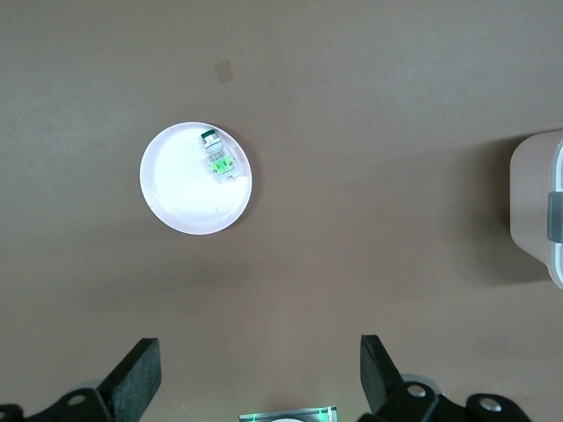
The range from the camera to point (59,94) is 548 millimetres.
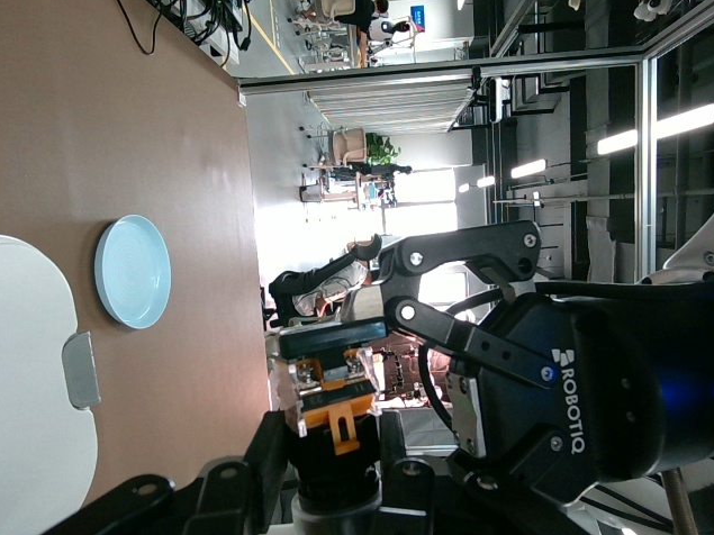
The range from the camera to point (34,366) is 326 millimetres.
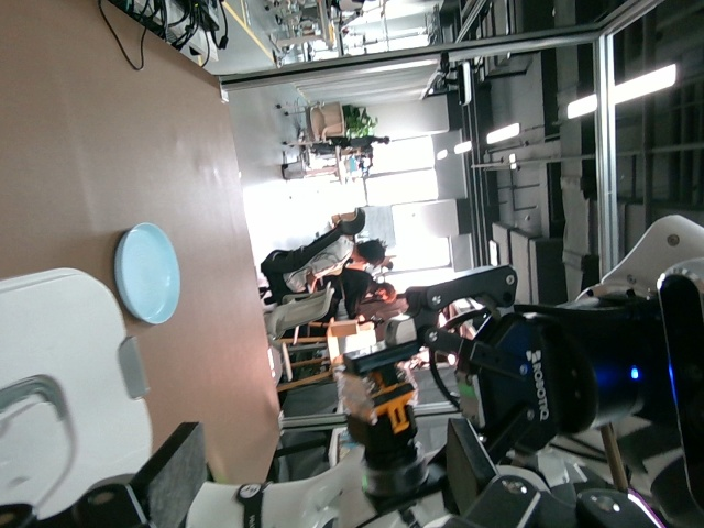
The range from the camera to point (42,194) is 564 millimetres.
